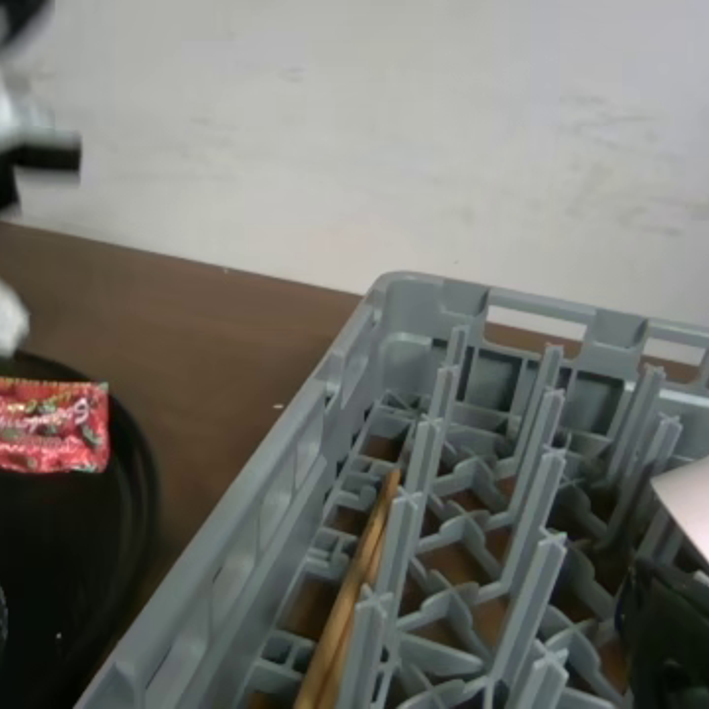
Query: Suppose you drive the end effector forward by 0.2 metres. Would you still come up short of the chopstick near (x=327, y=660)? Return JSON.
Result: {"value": false}
